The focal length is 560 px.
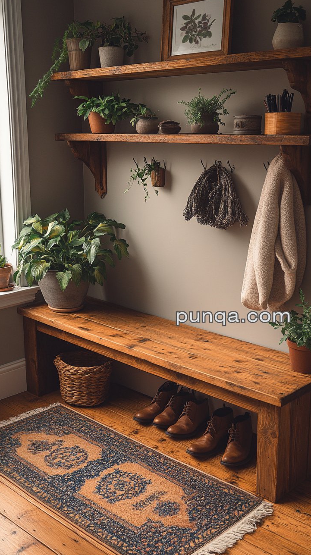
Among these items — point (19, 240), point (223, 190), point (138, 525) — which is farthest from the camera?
point (19, 240)

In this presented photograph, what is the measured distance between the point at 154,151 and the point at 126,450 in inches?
60.5

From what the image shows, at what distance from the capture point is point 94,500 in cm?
231

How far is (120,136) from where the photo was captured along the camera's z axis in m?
2.82

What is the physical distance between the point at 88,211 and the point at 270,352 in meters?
1.52

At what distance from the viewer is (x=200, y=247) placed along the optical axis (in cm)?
288

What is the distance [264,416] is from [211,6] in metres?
1.78

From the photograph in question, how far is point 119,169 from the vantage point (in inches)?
127

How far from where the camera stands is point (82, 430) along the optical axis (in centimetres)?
287

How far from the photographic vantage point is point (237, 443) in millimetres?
2577

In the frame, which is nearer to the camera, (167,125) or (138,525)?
(138,525)

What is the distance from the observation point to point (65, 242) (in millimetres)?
3091

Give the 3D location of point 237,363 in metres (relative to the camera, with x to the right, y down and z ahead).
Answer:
(0.36, 0.38, 2.47)

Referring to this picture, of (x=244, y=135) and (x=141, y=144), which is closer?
(x=244, y=135)

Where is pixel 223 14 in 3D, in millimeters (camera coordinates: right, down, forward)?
(295, -1134, 2454)

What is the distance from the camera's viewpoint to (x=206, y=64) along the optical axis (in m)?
2.36

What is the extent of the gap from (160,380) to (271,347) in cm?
80

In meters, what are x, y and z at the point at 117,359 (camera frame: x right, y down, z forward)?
(-0.19, 0.41, 2.80)

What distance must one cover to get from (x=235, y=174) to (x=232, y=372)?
36.8 inches

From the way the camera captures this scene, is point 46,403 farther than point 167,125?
Yes

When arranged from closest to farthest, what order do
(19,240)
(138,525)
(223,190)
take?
(138,525) → (223,190) → (19,240)

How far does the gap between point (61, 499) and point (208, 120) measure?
1757 millimetres

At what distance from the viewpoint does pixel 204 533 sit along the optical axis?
209cm
